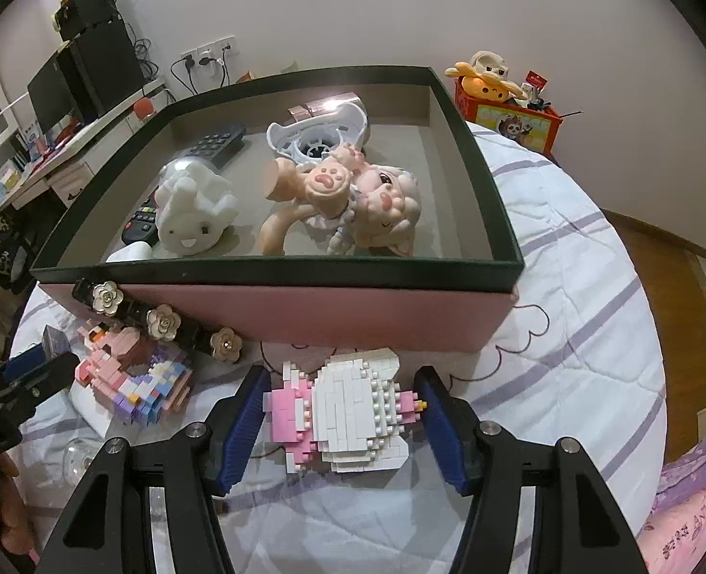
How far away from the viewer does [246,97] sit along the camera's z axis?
237 mm

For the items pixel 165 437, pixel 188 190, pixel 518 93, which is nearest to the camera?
pixel 165 437

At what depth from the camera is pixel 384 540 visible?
0.264 feet

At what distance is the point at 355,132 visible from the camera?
0.146m

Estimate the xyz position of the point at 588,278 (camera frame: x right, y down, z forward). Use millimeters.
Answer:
(142, -7, 136)

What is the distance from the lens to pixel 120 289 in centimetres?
10.5

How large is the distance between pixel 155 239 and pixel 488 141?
28.2 centimetres

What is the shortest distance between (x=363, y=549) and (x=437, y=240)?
0.153 meters

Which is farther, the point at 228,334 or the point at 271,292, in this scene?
the point at 228,334

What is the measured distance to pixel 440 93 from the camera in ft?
0.581

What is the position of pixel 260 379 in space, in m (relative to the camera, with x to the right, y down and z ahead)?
(-0.035, 0.035, 0.104)

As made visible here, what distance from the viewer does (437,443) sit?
0.273 feet

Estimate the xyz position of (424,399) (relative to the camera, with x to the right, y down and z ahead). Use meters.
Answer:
(0.027, 0.041, 0.102)

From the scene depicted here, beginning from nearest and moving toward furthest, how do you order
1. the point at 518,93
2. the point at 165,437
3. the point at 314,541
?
the point at 314,541
the point at 165,437
the point at 518,93

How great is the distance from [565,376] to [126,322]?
0.206 meters

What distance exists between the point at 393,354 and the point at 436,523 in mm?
73

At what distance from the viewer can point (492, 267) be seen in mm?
81

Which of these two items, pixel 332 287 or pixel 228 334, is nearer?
pixel 332 287

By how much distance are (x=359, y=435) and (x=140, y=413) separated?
0.090m

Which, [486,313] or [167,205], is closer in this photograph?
[486,313]

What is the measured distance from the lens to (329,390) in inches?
3.90

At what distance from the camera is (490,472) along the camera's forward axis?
0.057 metres

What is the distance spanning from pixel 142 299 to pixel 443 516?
158 millimetres
